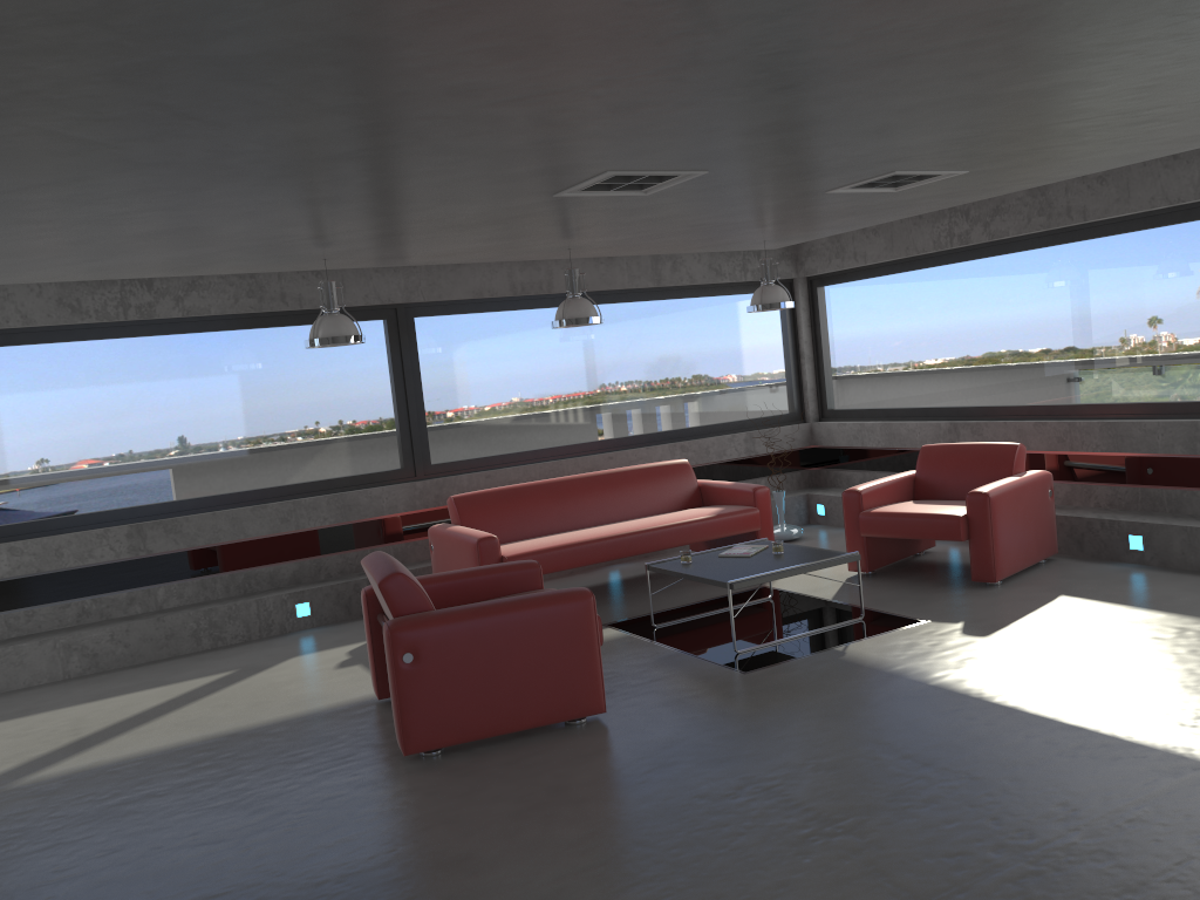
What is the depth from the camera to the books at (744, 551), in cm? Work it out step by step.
Edges: (719, 557), (769, 546)
Physical size parallel to the image plane ≈ 34.9 cm
Size in pixels = √((769 - 719)² + (557 - 546)²) = 51 px
Focal length ≈ 1040 px
Distance = focal length · physical size / size in pixels = 1040 · 34.9 / 51 = 711.7 cm
